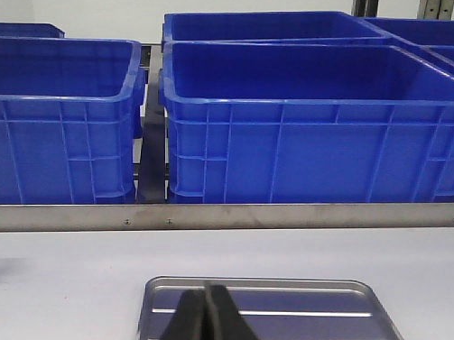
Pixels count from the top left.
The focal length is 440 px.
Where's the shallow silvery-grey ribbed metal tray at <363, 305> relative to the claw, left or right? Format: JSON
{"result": "right"}
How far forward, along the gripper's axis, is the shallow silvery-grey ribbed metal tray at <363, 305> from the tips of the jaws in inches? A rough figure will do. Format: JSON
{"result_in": 11}
